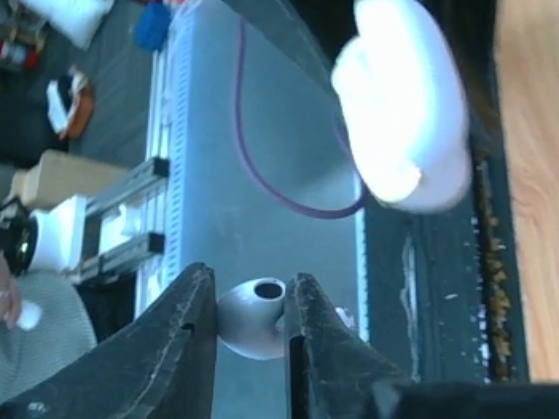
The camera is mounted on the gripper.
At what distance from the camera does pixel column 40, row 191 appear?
257.1 centimeters
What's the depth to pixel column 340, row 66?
19.7 centimeters
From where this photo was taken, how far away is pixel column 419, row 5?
18.0 centimeters
